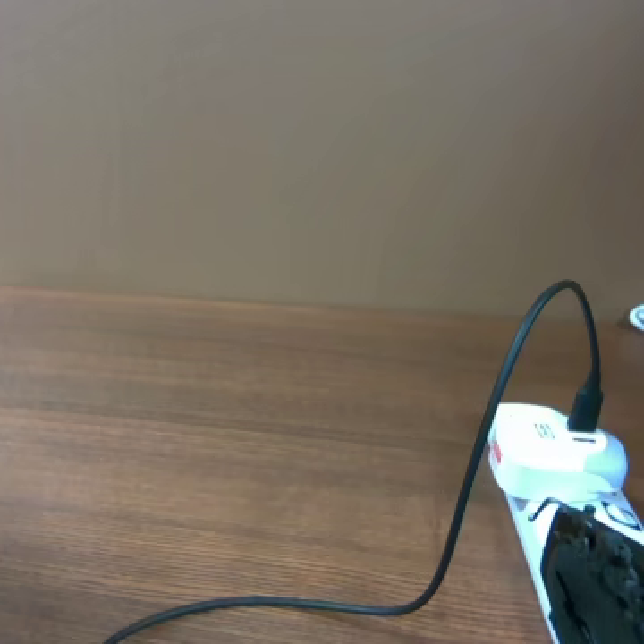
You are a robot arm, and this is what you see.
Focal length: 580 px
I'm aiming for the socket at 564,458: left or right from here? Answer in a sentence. From the hand's current position, the socket at 564,458 is to the right.
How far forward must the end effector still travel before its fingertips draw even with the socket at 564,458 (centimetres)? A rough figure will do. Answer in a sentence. The approach depth from the fingertips to the socket at 564,458 is about 19 centimetres.
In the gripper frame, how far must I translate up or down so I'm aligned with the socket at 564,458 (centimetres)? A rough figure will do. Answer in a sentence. In gripper coordinates, the vertical correction needed to align with the socket at 564,458 is 13 centimetres down.
